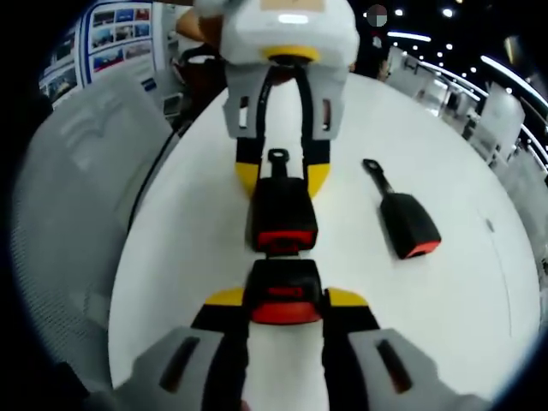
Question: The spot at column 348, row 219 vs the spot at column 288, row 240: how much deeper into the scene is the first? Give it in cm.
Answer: 3.9 cm

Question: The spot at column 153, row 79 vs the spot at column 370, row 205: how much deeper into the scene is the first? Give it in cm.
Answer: 98.7 cm

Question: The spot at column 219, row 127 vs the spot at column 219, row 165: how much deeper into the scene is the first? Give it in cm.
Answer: 7.2 cm

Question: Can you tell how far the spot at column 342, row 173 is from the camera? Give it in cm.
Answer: 21.9 cm

